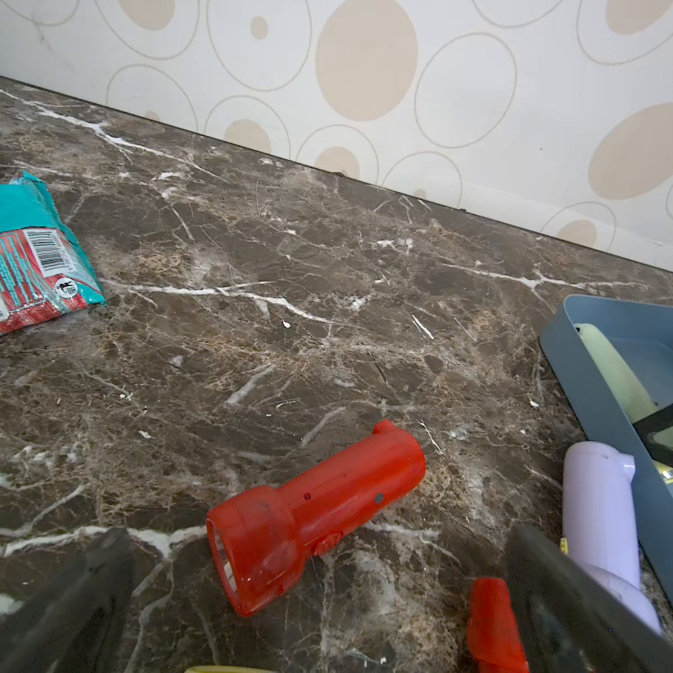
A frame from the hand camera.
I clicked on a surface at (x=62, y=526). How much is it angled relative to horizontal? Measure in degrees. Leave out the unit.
0
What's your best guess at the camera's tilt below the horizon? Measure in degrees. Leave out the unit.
49
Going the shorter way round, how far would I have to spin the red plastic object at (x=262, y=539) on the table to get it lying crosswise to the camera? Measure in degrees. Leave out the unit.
33
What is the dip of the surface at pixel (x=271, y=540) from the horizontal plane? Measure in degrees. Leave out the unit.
15
